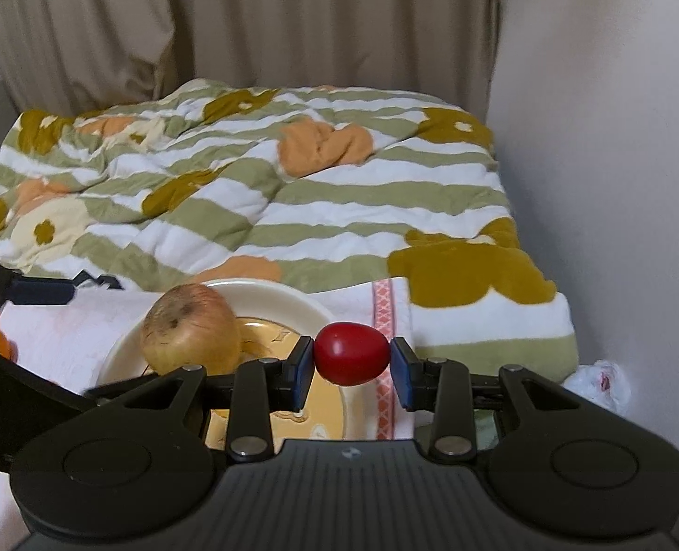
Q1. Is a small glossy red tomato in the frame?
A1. Yes.

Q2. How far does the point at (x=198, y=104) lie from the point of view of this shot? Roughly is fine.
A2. 95 cm or so.

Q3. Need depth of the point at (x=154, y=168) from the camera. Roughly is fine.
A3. Close to 74 cm.

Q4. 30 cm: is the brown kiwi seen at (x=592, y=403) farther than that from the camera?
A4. I don't see the brown kiwi anywhere in the frame.

